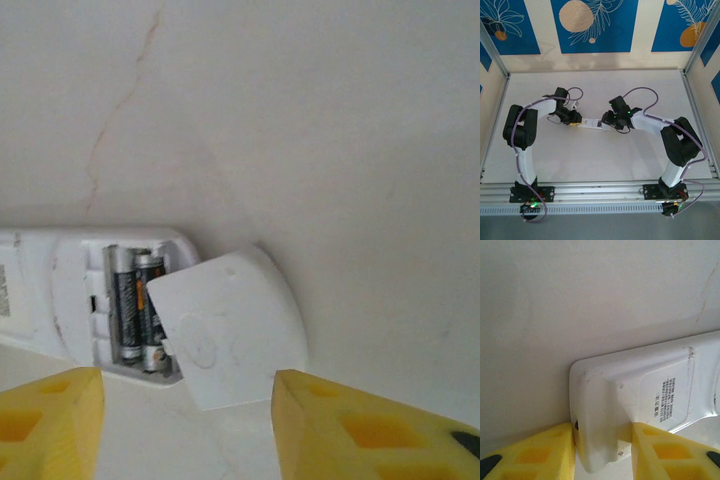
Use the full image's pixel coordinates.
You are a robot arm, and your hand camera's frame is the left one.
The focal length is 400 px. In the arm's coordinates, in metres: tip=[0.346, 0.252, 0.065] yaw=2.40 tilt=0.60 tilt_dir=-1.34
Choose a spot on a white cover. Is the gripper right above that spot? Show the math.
White cover: pixel (230, 326)
Where the gripper would land: (246, 336)
Error right in the picture ≈ -0.006 m
Error up in the picture ≈ 0.003 m
Picture right, in the arm's axes = (cos(yaw), sin(yaw)) = (cos(2.40), sin(2.40)) = (-0.737, 0.675)
Picture up, in the arm's axes = (-sin(yaw), cos(yaw)) = (-0.675, -0.737)
Move = error right × picture right + error up × picture up = -0.006 × (-0.737, 0.675) + 0.003 × (-0.675, -0.737) = (0.002, -0.006) m
Target = tip + move = (0.346, 0.252) + (0.002, -0.006) = (0.348, 0.246) m
Distance to move = √(0.002² + (-0.006)²) = 0.006 m
Lined up (within 0.02 m)? 0.006 < 0.02, so yes
